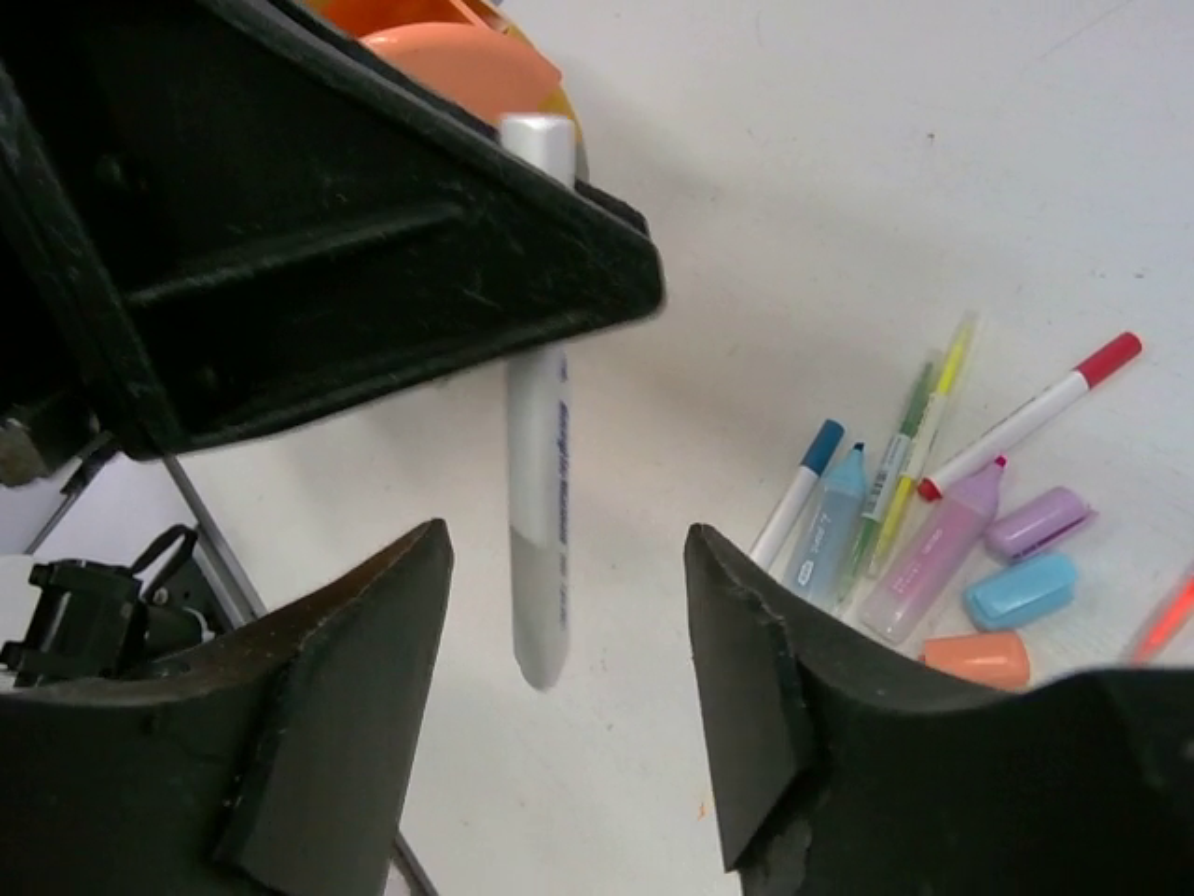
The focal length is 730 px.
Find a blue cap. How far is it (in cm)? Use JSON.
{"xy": [818, 456], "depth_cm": 39.4}
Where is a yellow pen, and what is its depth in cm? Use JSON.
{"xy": [956, 359], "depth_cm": 38.4}
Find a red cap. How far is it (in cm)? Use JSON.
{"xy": [1125, 346], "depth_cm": 34.4}
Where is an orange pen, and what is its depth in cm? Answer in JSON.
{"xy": [1163, 630], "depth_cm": 29.8}
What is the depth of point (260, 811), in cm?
6.8
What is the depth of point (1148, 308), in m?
0.353
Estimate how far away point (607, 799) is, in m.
0.381
